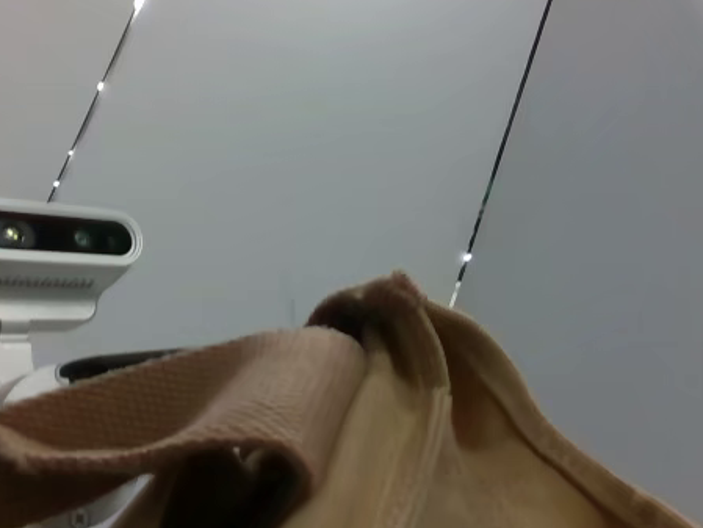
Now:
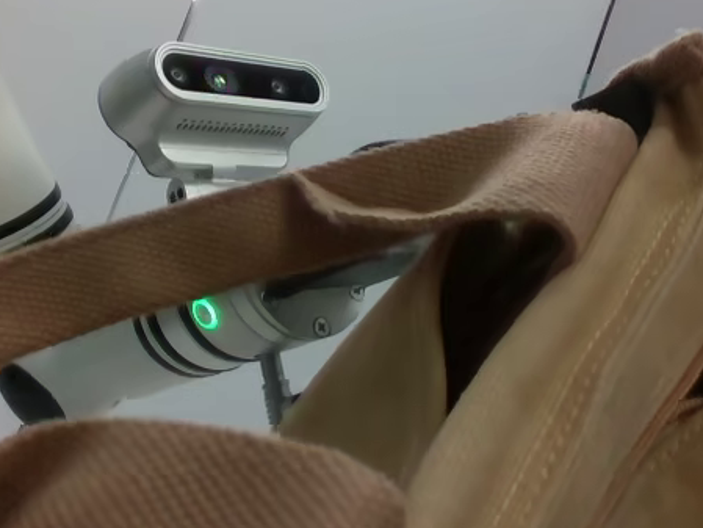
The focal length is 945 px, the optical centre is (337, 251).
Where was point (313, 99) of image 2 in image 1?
[123, 250]
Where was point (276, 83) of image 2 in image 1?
[80, 235]
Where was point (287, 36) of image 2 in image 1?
[171, 155]
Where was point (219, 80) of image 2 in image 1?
[11, 233]
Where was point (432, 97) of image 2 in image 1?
[320, 217]
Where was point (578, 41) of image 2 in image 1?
[465, 164]
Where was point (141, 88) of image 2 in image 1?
out of view
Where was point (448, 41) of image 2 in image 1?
[336, 162]
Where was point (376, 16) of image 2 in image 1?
[264, 136]
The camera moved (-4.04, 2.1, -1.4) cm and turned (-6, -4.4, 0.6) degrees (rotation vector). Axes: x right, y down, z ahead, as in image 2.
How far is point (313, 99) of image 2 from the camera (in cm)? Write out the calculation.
In image 1: (123, 250)
Lens distortion: small
Corrected for the turn = (123, 250) rotated by (6, 4.4, -0.6) degrees = (197, 153)
Parallax in x = 197 - 313 = -116 px
Pixels from centre = 197 - 337 = -140 px
Depth = (focal length * move right - pixels from centre * move ahead) / parallax = (945 * (-4.04) - (-140) * (-1.4)) / (-116) = (-3817.8 - 196) / (-116) = -4013.8 / (-116) = 34.6 cm
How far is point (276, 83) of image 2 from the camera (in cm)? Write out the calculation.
In image 1: (80, 235)
Lens distortion: small
Corrected for the turn = (80, 235) rotated by (6, 4.4, -0.6) degrees = (154, 139)
Parallax in x = 154 - 276 = -122 px
Pixels from centre = 154 - 337 = -183 px
Depth = (focal length * move right - pixels from centre * move ahead) / parallax = (945 * (-4.04) - (-183) * (-1.4)) / (-122) = (-3817.8 - 256.2) / (-122) = -4074 / (-122) = 33.4 cm
